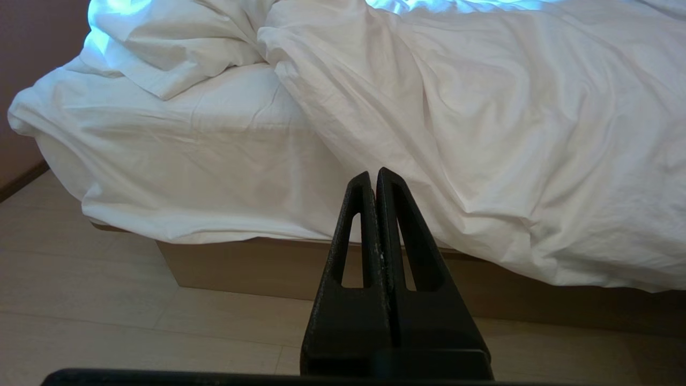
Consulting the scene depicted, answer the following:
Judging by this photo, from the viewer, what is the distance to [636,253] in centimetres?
43.0

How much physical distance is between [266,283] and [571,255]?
0.665m

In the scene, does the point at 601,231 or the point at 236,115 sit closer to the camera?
the point at 601,231

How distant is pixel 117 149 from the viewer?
2.074 ft

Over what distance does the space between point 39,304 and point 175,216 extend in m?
0.616

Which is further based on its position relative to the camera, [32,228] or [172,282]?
[32,228]

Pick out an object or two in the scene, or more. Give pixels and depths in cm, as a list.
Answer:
- pale wood floor (81, 311): 91.8 cm

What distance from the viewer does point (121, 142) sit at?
623 mm

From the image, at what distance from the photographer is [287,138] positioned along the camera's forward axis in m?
0.558

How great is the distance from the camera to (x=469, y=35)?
551mm

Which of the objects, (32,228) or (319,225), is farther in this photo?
(32,228)

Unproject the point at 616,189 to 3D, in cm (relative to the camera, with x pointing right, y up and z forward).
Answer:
(33.9, 1.0, 42.5)

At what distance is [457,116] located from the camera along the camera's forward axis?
44.1 centimetres

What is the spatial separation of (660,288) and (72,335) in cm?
121.9

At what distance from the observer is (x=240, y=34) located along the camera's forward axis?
0.597 meters

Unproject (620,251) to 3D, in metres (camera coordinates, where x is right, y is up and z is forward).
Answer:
(0.350, -0.067, 0.433)

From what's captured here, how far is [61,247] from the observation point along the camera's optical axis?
107.5 cm

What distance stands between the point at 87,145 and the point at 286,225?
0.391 meters
